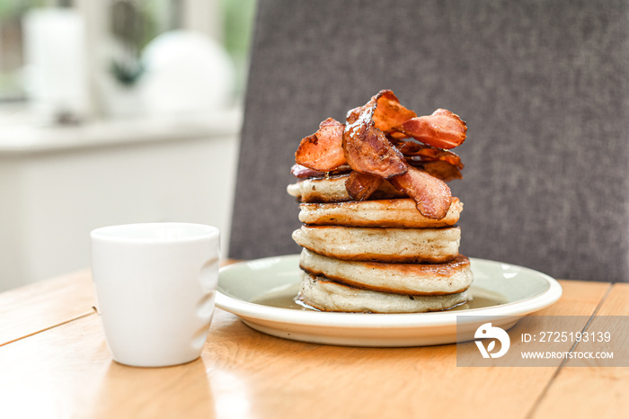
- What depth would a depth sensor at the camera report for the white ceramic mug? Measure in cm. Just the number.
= 57.7
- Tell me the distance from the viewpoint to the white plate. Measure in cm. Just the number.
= 59.8
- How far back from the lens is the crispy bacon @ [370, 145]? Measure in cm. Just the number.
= 62.7
